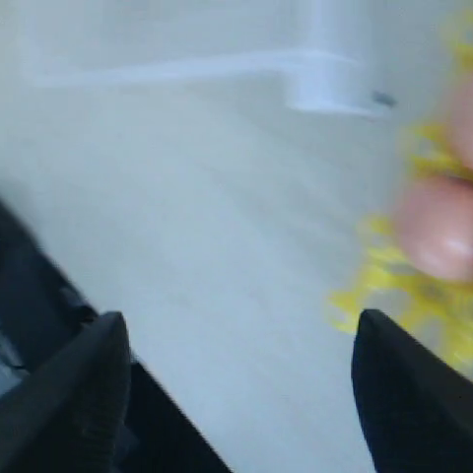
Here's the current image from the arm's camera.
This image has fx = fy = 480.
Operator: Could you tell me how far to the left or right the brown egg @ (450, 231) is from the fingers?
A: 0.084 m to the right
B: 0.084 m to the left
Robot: A: 0.084 m to the right
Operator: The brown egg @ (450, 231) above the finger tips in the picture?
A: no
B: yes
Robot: B: yes
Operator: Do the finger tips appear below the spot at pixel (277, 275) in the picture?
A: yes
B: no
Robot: A: yes
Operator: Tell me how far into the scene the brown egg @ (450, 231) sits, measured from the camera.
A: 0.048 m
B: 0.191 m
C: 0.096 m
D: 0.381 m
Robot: B: 0.191 m
